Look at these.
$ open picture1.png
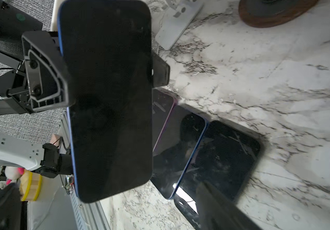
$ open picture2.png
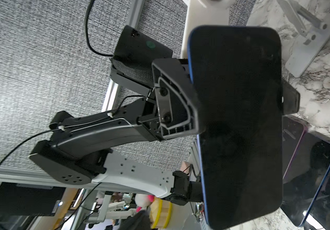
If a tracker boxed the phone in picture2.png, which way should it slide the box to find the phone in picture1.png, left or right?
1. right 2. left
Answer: 2
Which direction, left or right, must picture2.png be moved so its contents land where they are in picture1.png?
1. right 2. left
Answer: 2
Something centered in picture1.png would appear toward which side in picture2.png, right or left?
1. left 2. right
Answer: 2
